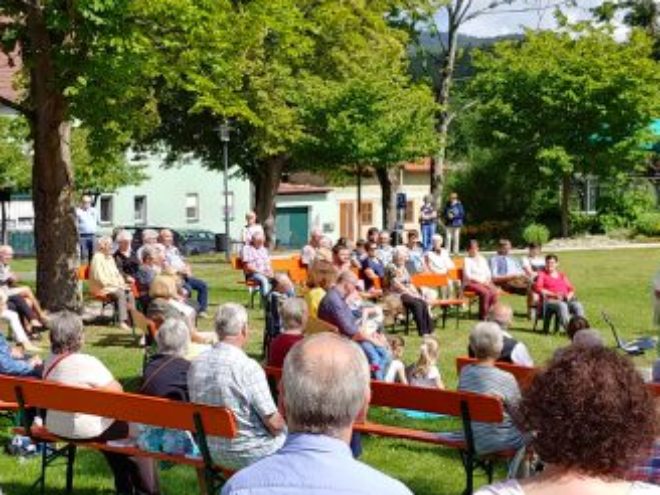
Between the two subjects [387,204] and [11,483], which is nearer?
[11,483]

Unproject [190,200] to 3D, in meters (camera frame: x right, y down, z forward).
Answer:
(-5.38, -1.81, 58.66)

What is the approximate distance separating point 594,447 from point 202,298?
1807 centimetres

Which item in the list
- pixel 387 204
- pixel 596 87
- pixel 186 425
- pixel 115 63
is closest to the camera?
pixel 186 425

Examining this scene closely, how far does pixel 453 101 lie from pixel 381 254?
34547 millimetres

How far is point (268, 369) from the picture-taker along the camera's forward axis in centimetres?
1245

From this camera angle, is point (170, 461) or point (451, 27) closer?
point (170, 461)

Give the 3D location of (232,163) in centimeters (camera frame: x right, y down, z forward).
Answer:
(-291, -247, 4554)

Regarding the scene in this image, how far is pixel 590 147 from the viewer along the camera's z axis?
39.0 m

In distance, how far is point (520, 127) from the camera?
39488 mm

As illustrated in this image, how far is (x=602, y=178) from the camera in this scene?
131ft

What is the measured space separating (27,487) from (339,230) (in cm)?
5351

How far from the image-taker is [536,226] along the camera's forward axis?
39.2 m

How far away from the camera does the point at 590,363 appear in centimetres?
353

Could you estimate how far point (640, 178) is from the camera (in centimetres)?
4726

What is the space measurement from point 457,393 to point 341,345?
6.48 metres

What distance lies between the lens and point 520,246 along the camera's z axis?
40722 mm

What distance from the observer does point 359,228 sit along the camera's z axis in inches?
2314

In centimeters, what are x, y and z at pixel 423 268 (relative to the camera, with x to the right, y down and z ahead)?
(131, 30, 2178)

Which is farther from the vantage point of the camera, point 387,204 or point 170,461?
point 387,204

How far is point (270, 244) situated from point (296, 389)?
3587cm

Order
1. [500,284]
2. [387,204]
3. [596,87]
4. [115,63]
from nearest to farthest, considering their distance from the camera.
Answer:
[115,63], [500,284], [596,87], [387,204]

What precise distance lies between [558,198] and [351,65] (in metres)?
8.60
